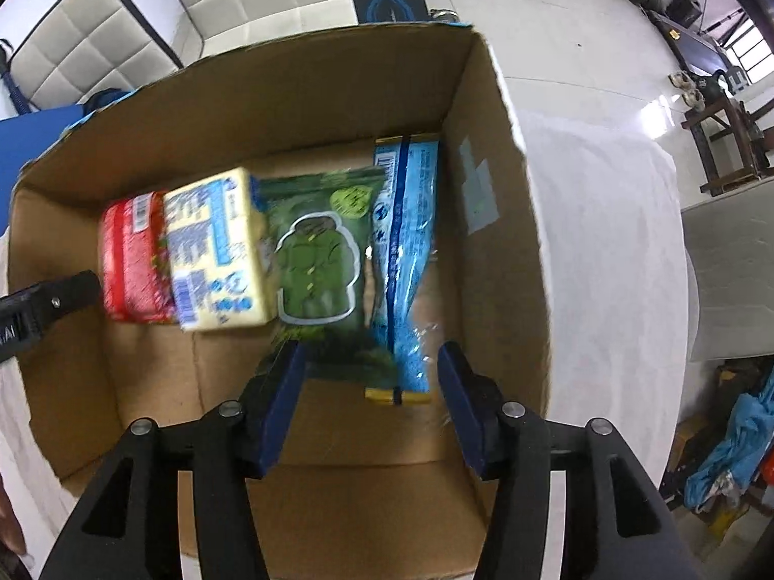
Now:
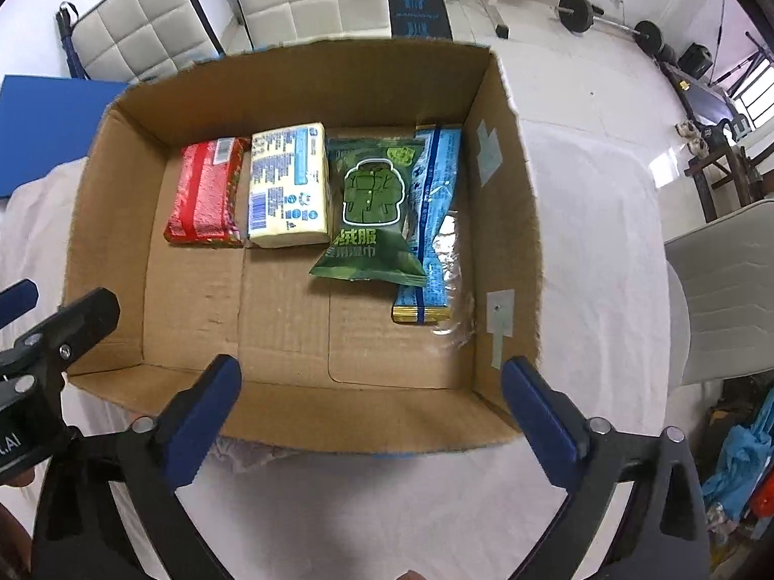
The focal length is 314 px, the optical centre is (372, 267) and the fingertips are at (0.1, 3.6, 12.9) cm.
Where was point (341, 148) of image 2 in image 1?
[274, 194]
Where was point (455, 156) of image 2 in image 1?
[432, 185]
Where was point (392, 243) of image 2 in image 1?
[347, 341]
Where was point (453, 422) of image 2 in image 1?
[434, 529]
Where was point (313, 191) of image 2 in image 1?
[241, 270]
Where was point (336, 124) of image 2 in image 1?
[275, 151]
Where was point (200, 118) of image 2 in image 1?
[114, 175]
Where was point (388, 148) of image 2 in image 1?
[333, 192]
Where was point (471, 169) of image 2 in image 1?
[456, 200]
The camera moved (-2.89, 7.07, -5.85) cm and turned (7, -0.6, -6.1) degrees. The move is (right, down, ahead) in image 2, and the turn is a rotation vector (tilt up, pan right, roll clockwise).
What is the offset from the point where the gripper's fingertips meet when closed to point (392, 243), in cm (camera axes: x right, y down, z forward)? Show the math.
In image 1: (347, 341)
Lens distortion: small
With the camera's turn undone = (347, 341) rotated by (-7, 0.6, 6.1) degrees = (339, 380)
Disparity in y = 380 - 243 = 137 px
Pixels from centre = 380 - 267 = 113 px
Depth = (focal length · move down - pixels from centre · move ahead) / disparity = (314 · 7.07 - 113 · (-5.85)) / 137 = (2219.98 - (-661.05)) / 137 = 2881.03 / 137 = 21.0 cm
Right of the camera = (x - centre x) · depth / focal length = (392 - 372) · 21.0 / 314 = 1.3 cm
Down from the camera = (y - centre y) · depth / focal length = (243 - 267) · 21.0 / 314 = -1.6 cm
Offset = (right, down, depth) - fingertips = (1.3, -1.6, 21.0) - (0.1, 3.6, 12.9) = (1.2, -5.2, 8.1) cm
Would the fingertips close on that exact spot? no
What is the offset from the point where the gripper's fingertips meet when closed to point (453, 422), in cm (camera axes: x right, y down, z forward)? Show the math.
In image 1: (434, 529)
Lens distortion: too large to triangulate
Depth ≈ 16.7 cm
Right of the camera ≈ 4.9 cm
Down from the camera ≈ 9.3 cm
Offset = (right, down, depth) - fingertips = (4.9, 9.3, 16.7) - (0.1, 3.6, 12.9) = (4.8, 5.7, 3.8) cm
Would the fingertips close on that exact spot? no
